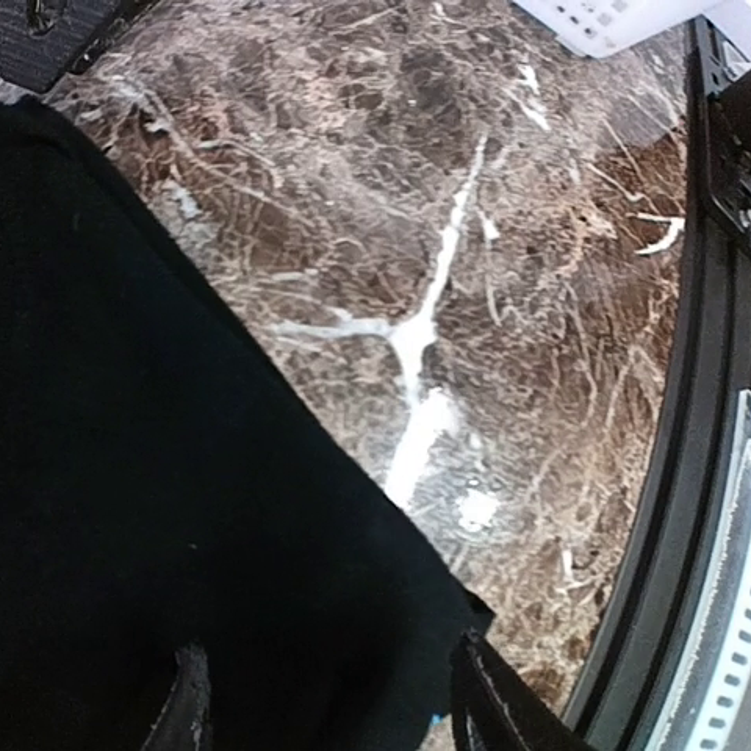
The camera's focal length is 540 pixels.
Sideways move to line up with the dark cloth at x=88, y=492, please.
Just about 5.1 cm left.

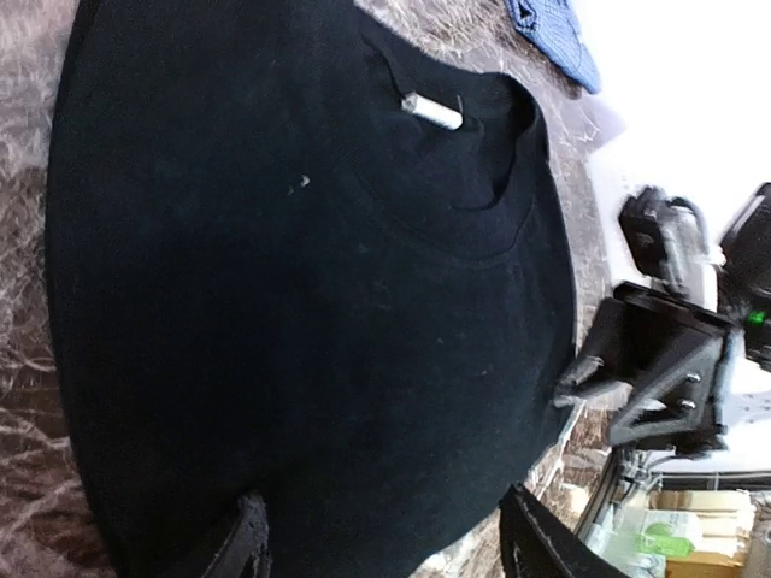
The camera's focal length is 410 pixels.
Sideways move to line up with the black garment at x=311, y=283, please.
Just about 2.3 cm left.

